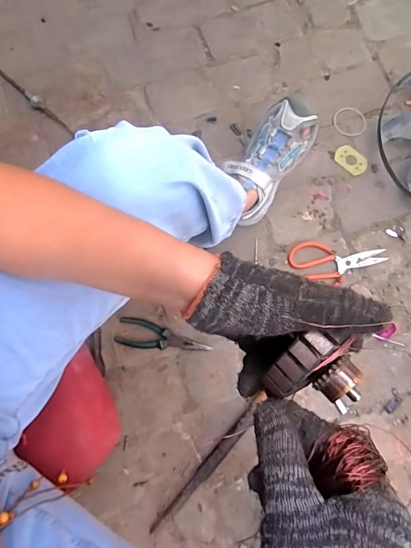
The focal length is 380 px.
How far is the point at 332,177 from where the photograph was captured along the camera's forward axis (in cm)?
80.8

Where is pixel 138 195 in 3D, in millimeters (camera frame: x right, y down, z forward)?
(-55, -65, 310)

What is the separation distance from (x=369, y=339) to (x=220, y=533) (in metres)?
0.462

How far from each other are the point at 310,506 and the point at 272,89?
2.807 feet

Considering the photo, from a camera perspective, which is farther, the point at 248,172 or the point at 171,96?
the point at 171,96

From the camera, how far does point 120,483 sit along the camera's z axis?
0.699m

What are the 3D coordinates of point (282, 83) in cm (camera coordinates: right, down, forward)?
(17.5, -43.6, 85.6)

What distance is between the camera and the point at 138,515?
69.0cm

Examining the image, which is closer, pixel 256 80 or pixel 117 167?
pixel 117 167

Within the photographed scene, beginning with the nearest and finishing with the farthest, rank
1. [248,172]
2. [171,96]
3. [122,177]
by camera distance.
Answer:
[122,177]
[248,172]
[171,96]

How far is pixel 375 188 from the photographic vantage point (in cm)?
79.7

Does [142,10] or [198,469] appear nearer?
[198,469]

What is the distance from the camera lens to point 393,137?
79.5 cm

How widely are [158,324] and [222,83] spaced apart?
0.566 metres

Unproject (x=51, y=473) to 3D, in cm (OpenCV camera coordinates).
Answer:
(-20.6, 26.7, 50.4)

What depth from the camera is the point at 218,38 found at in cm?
87.3

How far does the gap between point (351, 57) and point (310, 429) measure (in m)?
0.910

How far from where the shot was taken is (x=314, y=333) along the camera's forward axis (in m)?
0.233

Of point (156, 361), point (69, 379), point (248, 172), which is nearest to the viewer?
point (69, 379)

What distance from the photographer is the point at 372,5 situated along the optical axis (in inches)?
35.15

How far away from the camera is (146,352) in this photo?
75.3cm

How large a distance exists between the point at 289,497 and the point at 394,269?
0.687 meters

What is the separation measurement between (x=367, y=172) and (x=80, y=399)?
0.714 metres
